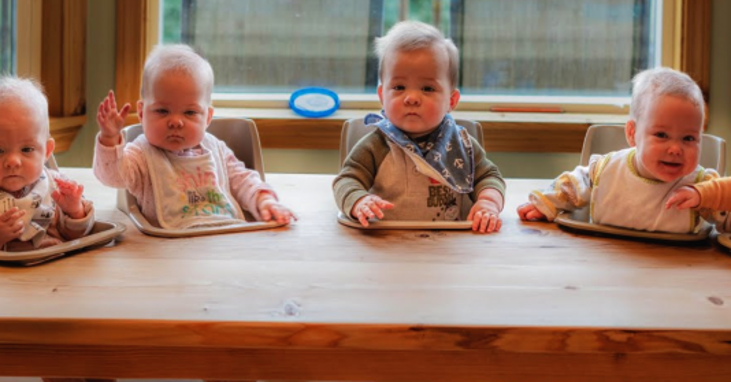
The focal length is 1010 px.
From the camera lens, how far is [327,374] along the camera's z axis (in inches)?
50.4

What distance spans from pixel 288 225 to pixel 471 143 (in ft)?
1.32

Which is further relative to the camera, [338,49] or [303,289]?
[338,49]

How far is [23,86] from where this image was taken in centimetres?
164

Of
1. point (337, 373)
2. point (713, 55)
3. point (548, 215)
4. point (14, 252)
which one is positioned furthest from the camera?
point (713, 55)

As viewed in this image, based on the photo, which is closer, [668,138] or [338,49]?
[668,138]

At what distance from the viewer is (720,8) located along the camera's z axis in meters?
2.70

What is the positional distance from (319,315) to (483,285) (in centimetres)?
27

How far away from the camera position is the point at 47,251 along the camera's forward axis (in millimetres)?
1553

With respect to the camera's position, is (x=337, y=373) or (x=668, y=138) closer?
(x=337, y=373)

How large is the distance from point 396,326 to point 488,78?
179 cm

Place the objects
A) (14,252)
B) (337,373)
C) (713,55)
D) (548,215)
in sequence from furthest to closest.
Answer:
(713,55), (548,215), (14,252), (337,373)

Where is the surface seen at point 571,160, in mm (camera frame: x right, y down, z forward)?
(568, -83, 2759)

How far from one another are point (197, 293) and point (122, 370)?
0.14 meters

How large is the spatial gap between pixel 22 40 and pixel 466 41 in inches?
47.6

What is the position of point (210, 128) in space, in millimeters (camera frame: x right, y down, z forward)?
(-313, -127, 2063)

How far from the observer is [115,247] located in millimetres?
1651

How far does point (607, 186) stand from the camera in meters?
1.78

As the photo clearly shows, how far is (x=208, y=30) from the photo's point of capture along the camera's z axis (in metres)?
2.95

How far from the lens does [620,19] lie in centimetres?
287

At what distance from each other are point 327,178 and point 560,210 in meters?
0.60

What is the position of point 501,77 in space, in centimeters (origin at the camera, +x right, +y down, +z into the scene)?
(39, -33, 292)

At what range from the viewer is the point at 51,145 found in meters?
1.70
